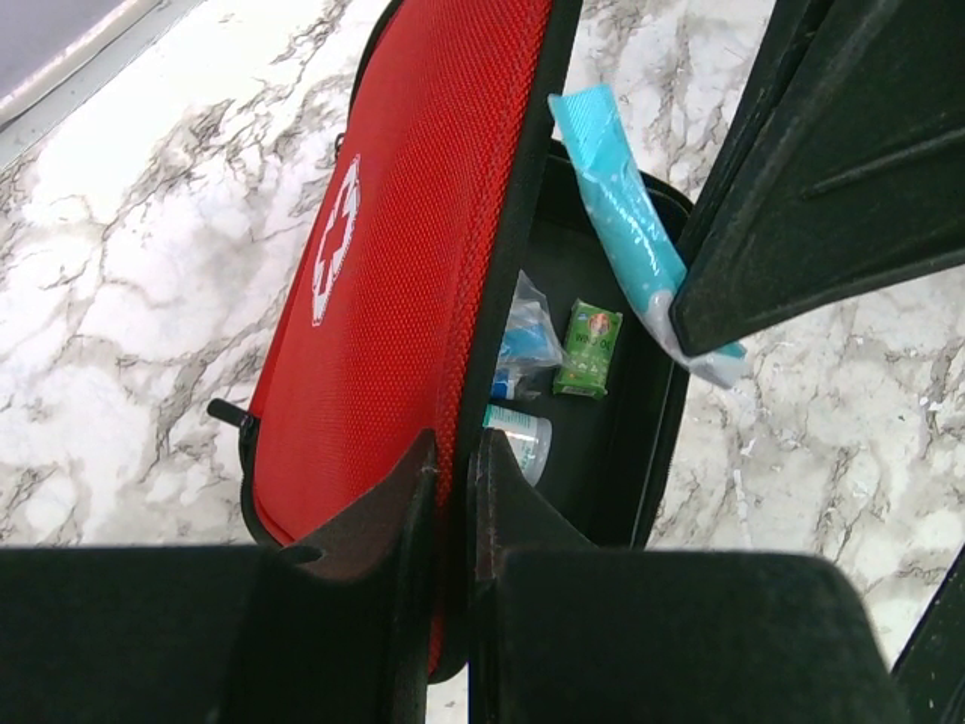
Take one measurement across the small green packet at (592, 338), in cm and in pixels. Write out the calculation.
True size ≈ 6.1 cm
Endpoints: (578, 395), (600, 307)
Size in the image = √((600 - 578)² + (395 - 307)²) = 91 px
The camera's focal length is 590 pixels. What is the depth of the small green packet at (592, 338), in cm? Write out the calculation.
Depth = focal length × true size / size in the image = 590 × 6.1 / 91 = 39.5 cm
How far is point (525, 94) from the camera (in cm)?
12.9
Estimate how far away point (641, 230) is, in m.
0.120
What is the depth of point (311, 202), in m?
0.423
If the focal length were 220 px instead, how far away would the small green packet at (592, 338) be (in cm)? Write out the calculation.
Depth = focal length × true size / size in the image = 220 × 6.1 / 91 = 14.7 cm
